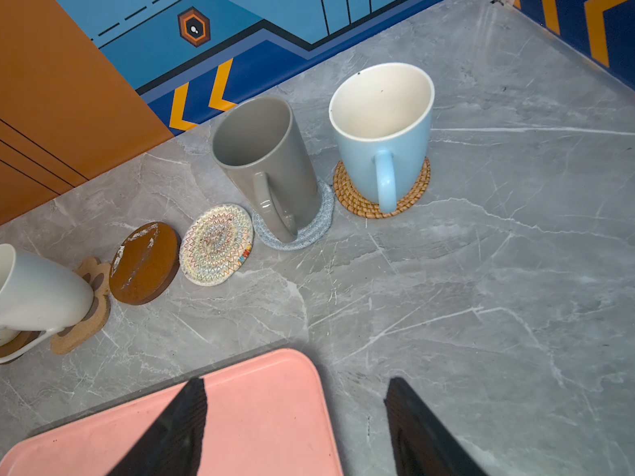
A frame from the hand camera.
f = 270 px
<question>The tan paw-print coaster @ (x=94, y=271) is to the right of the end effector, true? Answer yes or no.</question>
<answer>No</answer>
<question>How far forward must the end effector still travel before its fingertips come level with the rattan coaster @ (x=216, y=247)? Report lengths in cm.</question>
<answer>24.1</answer>
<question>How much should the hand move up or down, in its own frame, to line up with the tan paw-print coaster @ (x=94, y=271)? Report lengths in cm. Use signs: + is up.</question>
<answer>-13.5</answer>
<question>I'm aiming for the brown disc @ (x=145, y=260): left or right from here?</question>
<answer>left</answer>
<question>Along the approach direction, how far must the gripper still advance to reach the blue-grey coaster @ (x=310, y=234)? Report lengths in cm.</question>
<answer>21.6</answer>
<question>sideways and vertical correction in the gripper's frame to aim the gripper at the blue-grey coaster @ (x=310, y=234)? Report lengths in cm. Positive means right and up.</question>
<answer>(+1.6, -5.1)</answer>
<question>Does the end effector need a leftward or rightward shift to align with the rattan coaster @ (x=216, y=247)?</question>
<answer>left</answer>
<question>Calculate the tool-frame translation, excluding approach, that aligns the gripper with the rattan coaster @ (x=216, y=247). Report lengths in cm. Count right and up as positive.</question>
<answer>(-10.2, -8.1)</answer>
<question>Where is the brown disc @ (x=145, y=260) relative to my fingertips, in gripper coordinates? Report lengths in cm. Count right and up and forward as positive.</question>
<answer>(-20.3, -10.6, +25.3)</answer>
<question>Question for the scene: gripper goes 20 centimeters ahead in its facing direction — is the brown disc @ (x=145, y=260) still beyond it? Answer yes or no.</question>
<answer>Yes</answer>
